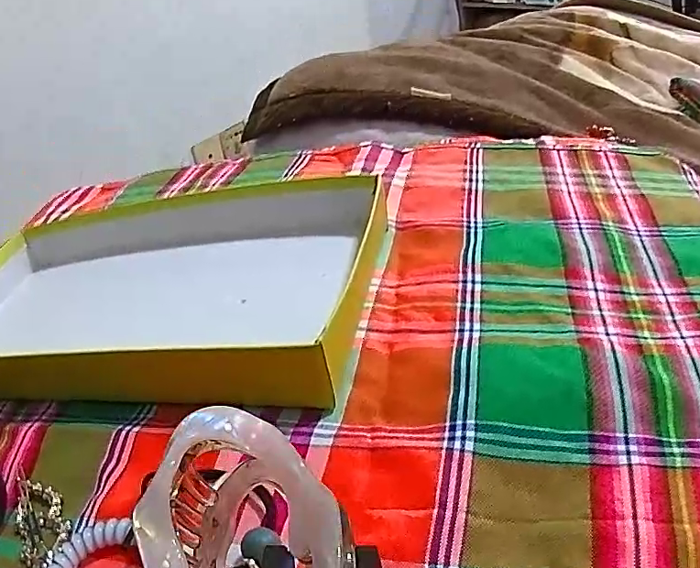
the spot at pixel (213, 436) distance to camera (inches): 5.0
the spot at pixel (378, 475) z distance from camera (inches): 7.3
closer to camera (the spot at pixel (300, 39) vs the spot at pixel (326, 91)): spot at pixel (326, 91)
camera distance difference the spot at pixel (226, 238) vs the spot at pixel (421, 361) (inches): 4.8
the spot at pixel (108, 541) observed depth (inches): 6.8
